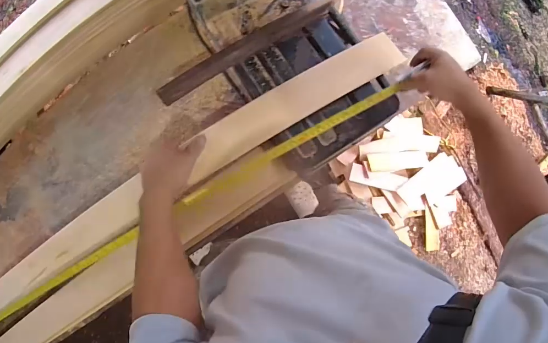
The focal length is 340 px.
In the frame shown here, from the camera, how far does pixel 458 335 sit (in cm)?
18.1

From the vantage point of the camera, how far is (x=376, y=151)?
4.266 feet

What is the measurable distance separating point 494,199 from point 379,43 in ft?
1.234

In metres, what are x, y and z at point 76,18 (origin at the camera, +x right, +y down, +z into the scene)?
(-0.400, -0.317, 0.552)

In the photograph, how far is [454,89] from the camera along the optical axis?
44.9cm

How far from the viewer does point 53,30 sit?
0.543 m

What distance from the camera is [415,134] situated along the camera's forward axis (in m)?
1.331

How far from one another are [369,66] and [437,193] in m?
0.959

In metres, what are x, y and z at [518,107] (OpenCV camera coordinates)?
(1.415, -0.392, 1.563)

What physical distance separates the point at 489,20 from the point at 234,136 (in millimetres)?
1889

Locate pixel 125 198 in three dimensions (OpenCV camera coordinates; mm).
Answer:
(-267, 47, 567)

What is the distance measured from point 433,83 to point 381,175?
882 millimetres

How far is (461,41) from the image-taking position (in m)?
0.689

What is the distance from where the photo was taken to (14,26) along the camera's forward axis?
53.0cm

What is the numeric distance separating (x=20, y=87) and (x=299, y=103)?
1.931 feet

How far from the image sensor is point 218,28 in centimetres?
61.0

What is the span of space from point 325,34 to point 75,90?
1.863 ft

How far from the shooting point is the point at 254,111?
23.55 inches
